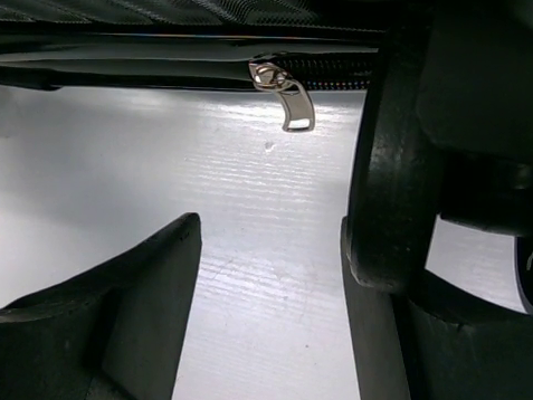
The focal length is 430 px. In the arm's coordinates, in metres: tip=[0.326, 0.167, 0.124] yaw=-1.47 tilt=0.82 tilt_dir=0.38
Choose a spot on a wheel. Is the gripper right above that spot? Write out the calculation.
Wheel: at (388, 172)
Where the gripper would land: (331, 190)
Gap right in the image ≈ 0.044 m
Gap up in the image ≈ 0.026 m
Image right, in the arm's axes = (cos(yaw), sin(yaw)) = (cos(-1.47), sin(-1.47)) = (0.101, -0.995)
Image up, in the arm's axes = (-sin(yaw), cos(yaw)) = (0.995, 0.101)
Move = gap right × image right + gap up × image up = 0.044 × (0.101, -0.995) + 0.026 × (0.995, 0.101) = (0.030, -0.041) m
Goal = tip + move = (0.326, 0.167) + (0.030, -0.041) = (0.356, 0.126) m
Distance to move = √(0.030² + (-0.041)²) = 0.051 m
Lined up (within 0.02 m)? 0.051 ≥ 0.02, so no
